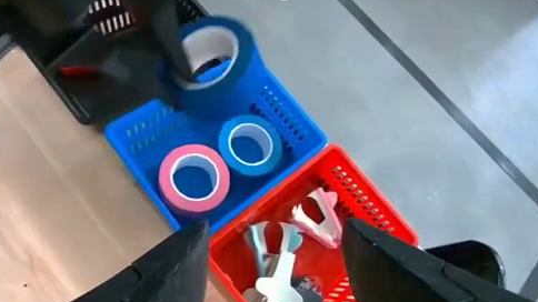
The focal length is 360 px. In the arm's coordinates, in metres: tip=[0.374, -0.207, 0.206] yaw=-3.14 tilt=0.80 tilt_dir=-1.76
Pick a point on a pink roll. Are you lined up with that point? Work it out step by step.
Pink roll: pixel (193, 178)
Spot straight below the gripper: (210, 296)
Offset right in the picture ≈ -0.021 m
Offset up in the picture ≈ 0.101 m
Picture right, in the arm's axes = (cos(yaw), sin(yaw)) = (cos(-3.14), sin(-3.14)) = (-1.000, -0.002)
Picture up, in the arm's axes = (-sin(yaw), cos(yaw)) = (0.002, -1.000)
Move = offset right * picture right + offset up * picture up = -0.021 * (-1.000, -0.002) + 0.101 * (0.002, -1.000) = (0.021, -0.101) m
Goal = tip + move = (0.374, -0.207) + (0.021, -0.101) = (0.395, -0.308) m
Distance to move = sqrt(0.021^2 + (-0.101)^2) = 0.103 m
Lined up (within 0.02 m)? 0.103 >= 0.02, so no
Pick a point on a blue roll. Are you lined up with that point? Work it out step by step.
Blue roll: pixel (251, 144)
Spot straight below the gripper: (210, 296)
Offset right in the picture ≈ 0.032 m
Offset up in the picture ≈ 0.140 m
Picture right, in the arm's axes = (cos(yaw), sin(yaw)) = (cos(-3.14), sin(-3.14)) = (-1.000, -0.002)
Picture up, in the arm's axes = (-sin(yaw), cos(yaw)) = (0.002, -1.000)
Move = offset right * picture right + offset up * picture up = 0.032 * (-1.000, -0.002) + 0.140 * (0.002, -1.000) = (-0.032, -0.140) m
Goal = tip + move = (0.374, -0.207) + (-0.032, -0.140) = (0.342, -0.347) m
Distance to move = sqrt((-0.032)^2 + (-0.140)^2) = 0.144 m
Lined up (within 0.02 m)? 0.144 >= 0.02, so no
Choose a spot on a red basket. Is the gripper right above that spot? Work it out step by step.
Red basket: pixel (346, 197)
Spot straight below the gripper: (210, 296)
Offset right in the picture ≈ 0.118 m
Offset up in the picture ≈ 0.087 m
Picture right, in the arm's axes = (cos(yaw), sin(yaw)) = (cos(-3.14), sin(-3.14)) = (-1.000, -0.002)
Picture up, in the arm's axes = (-sin(yaw), cos(yaw)) = (0.002, -1.000)
Move = offset right * picture right + offset up * picture up = 0.118 * (-1.000, -0.002) + 0.087 * (0.002, -1.000) = (-0.118, -0.087) m
Goal = tip + move = (0.374, -0.207) + (-0.118, -0.087) = (0.256, -0.294) m
Distance to move = sqrt((-0.118)^2 + (-0.087)^2) = 0.147 m
Lined up (within 0.02 m)? 0.147 >= 0.02, so no
